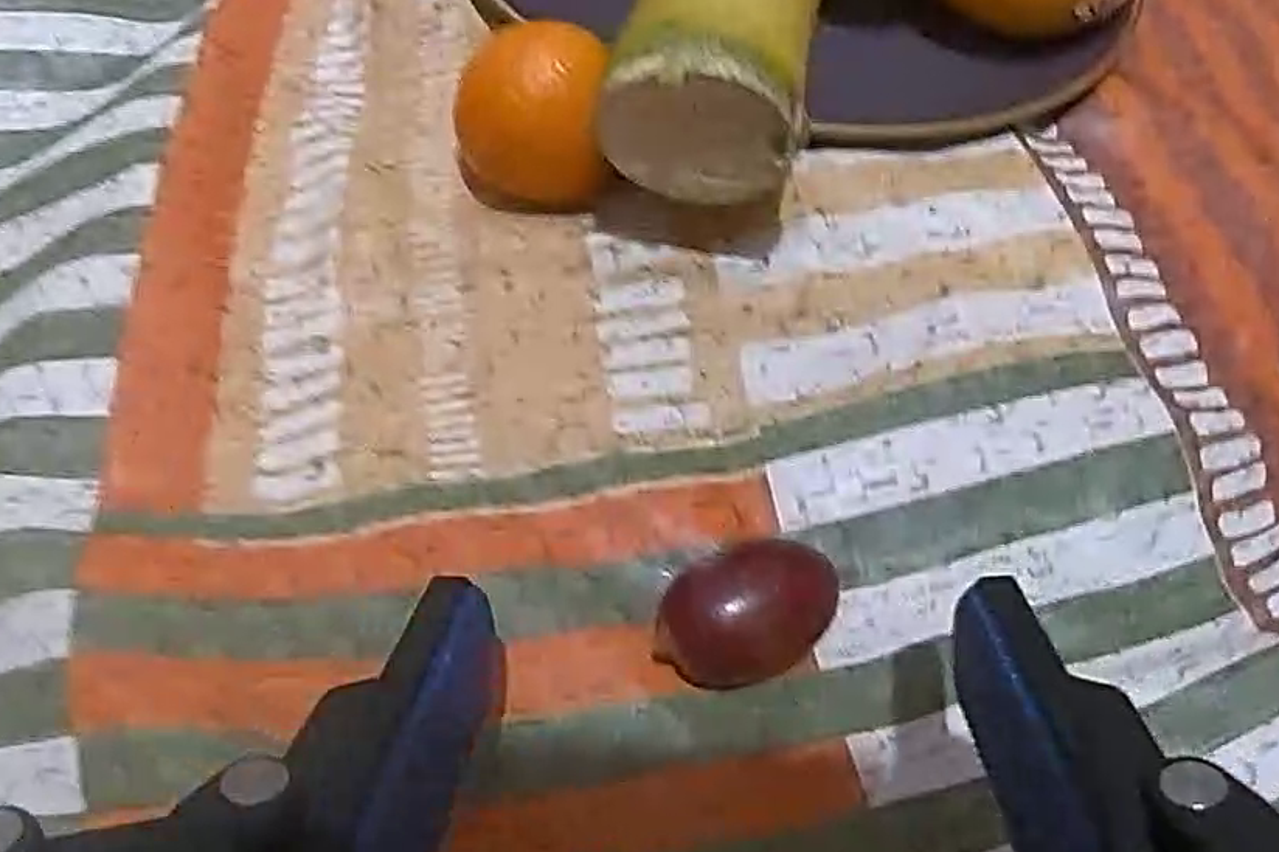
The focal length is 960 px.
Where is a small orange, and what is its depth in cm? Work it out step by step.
Pixel: (531, 83)
Endpoints: (530, 22), (530, 204)
Size in pixels = 204 − 22 = 182 px
Physical size ≈ 3.5 cm
Distance = focal length × physical size ÷ size in pixels = 960 × 3.5 ÷ 182 = 18.5 cm
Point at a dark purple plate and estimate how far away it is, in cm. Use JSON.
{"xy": [901, 69], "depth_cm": 21.7}
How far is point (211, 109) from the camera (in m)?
0.194
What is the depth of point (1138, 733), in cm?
8.3
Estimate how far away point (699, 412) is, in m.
0.165
